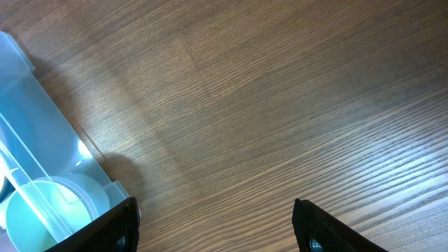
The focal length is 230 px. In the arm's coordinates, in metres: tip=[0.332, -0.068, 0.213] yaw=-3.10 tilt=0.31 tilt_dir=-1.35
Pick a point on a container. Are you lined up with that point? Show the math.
Container: at (47, 158)
Going straight down, the gripper lands at: (231, 130)
Offset right in the image ≈ -0.240 m
Offset up in the image ≈ -0.033 m
Image right, in the arm's axes = (cos(yaw), sin(yaw)) = (cos(-3.10), sin(-3.10)) = (-0.999, -0.042)
Image up, in the arm's axes = (-sin(yaw), cos(yaw)) = (0.042, -0.999)
Move = offset right × image right + offset up × image up = -0.240 × (-0.999, -0.042) + (-0.033) × (0.042, -0.999) = (0.238, 0.043) m
New position = tip + move = (0.332, -0.068) + (0.238, 0.043) = (0.570, -0.025) m
Length of the move = √(0.238² + 0.043²) = 0.242 m
Lined up (within 0.02 m)? 0.242 ≥ 0.02, so no
